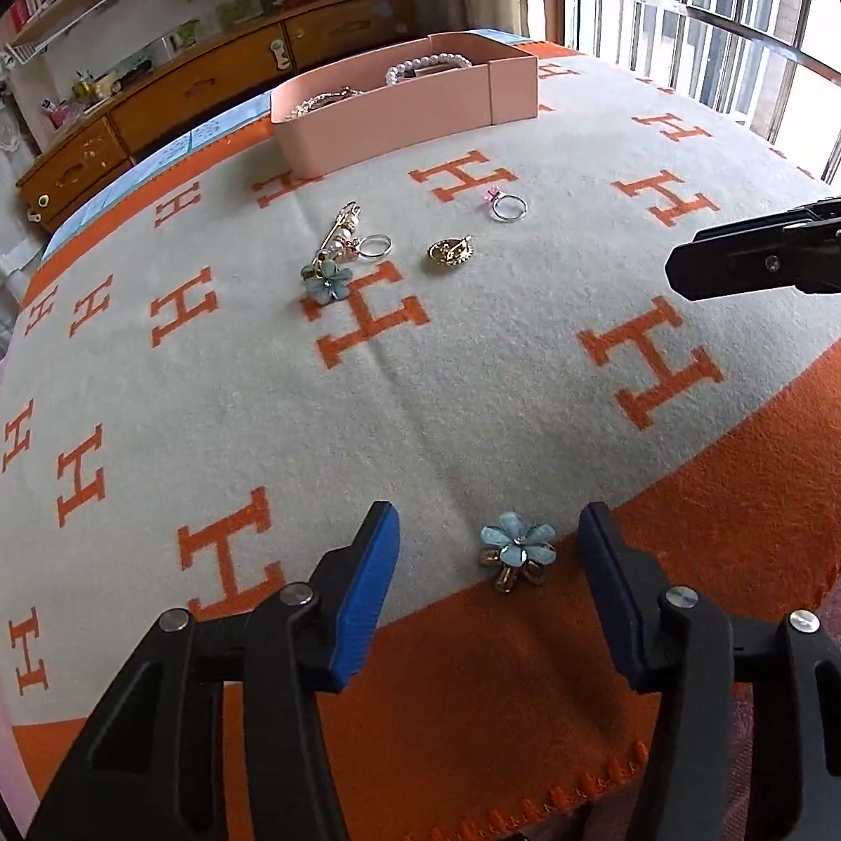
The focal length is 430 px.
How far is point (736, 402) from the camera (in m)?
0.141
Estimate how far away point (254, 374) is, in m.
0.161
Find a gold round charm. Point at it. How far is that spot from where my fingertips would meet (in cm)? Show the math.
Where the fingertips would meet: pixel (482, 516), depth ≈ 13.1 cm
Gold round charm: pixel (448, 252), depth ≈ 17.9 cm
Forward = object depth - fingertip depth = 17.9 - 13.1 = 4.8 cm
Right of the fingertips ≈ -1.5 cm
Down from the fingertips ≈ -10.0 cm
Straight-line distance = sqrt(forward^2 + right^2 + down^2) = sqrt(4.8^2 + (-1.5)^2 + (-10.0)^2) = 11.2 cm
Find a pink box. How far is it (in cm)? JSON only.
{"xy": [378, 122], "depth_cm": 22.1}
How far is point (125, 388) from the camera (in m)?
0.166
